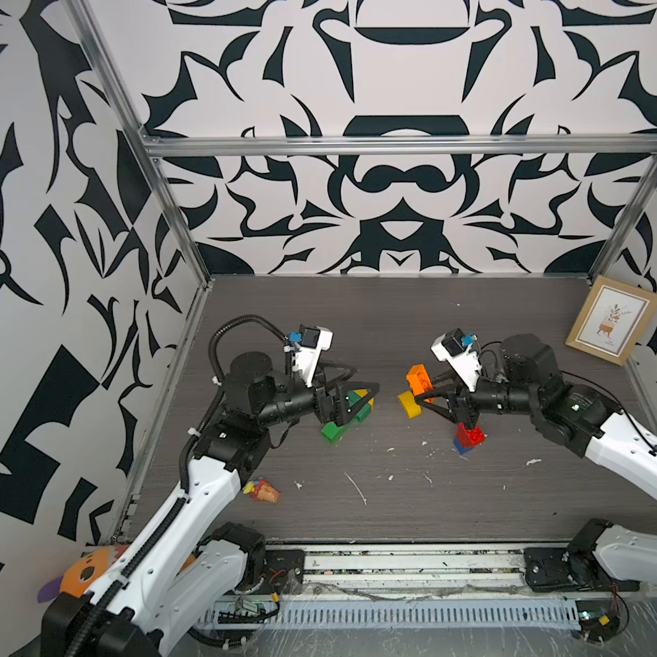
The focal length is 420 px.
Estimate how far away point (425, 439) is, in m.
0.917
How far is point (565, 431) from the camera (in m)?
0.529
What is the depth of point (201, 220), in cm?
111.2
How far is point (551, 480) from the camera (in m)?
0.864
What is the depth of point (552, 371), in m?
0.559
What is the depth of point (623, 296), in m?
0.995
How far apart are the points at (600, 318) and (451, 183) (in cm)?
49.8
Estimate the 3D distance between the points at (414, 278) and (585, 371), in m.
0.523
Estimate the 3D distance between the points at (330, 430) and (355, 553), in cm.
24.1
